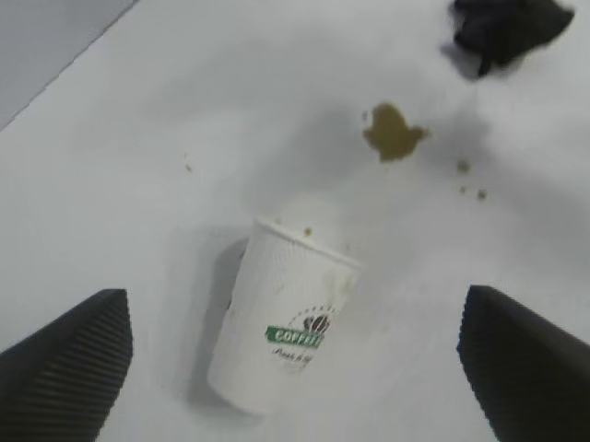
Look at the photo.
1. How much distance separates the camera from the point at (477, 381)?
116mm.
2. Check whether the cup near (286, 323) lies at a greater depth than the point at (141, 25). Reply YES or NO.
NO.
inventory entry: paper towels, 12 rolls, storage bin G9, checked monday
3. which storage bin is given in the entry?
bin G9
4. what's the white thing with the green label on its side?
it's a coffee cup lying on its side.
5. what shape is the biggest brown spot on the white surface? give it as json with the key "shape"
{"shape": "irregular blob"}
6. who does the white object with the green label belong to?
i can't tell who owns it from the photo.
